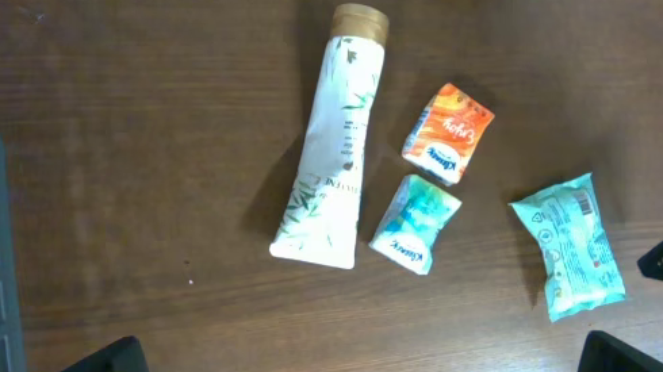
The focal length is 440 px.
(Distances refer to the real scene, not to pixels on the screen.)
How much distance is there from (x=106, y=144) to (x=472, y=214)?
1.050 feet

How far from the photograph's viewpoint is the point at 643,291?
0.421 meters

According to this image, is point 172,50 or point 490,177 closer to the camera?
point 172,50

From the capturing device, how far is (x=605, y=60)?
1.437 ft

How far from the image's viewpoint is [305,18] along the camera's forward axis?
39.8 centimetres

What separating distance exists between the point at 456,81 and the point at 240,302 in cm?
28.0

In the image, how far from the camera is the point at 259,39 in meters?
0.391

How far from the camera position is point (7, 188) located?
0.354m

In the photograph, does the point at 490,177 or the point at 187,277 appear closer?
the point at 187,277

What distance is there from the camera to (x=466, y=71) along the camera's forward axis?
415 millimetres

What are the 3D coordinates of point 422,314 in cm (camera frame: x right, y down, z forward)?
(8.3, 11.6, 38.8)

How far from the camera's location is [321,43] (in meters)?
0.398

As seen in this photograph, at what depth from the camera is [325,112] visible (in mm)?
359

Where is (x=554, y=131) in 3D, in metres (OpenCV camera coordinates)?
(0.222, -0.054, 0.422)

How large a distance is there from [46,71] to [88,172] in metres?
0.086

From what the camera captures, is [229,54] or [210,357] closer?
[210,357]

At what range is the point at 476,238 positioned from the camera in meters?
0.402

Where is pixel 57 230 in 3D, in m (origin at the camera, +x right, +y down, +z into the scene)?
(-0.212, 0.035, 0.355)

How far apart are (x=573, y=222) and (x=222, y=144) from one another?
31.6 cm

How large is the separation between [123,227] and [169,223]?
3.5 cm

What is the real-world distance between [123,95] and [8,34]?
0.308 ft
